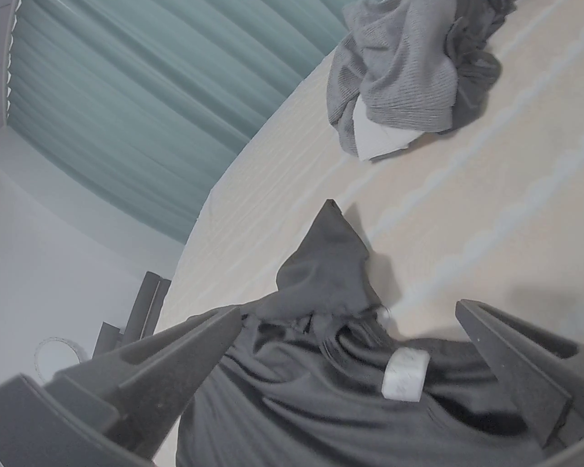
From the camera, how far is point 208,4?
93.6cm.
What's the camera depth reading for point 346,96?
27.7cm.
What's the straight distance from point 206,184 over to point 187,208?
41.2cm.
